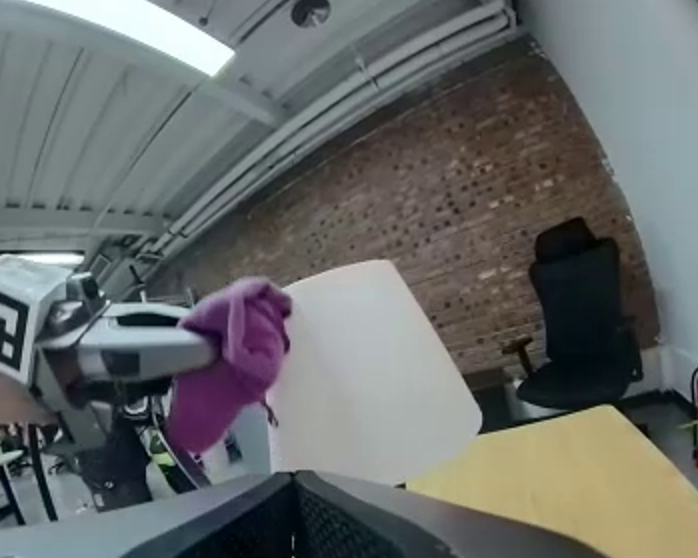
Prompt: Is point <399, 231> more distant from the camera than 5ft?
Response: Yes.

Prompt: Depth to point <255, 231>, please. In feet, please. Just the number.
Response: 9.2

Prompt: How far would I have to move to get from point <481, 165> to point <453, 245> in a straight line? In feet, please. Just the number.
Response: 1.9

Prompt: In terms of distance from the camera, by what margin does point <481, 165> exceed point <385, 363>? In feet, please. Just the number.
Response: 5.8

Prompt: Give the depth of point <83, 377> relative to the camera. In feet, please. Just the number.
Response: 0.5

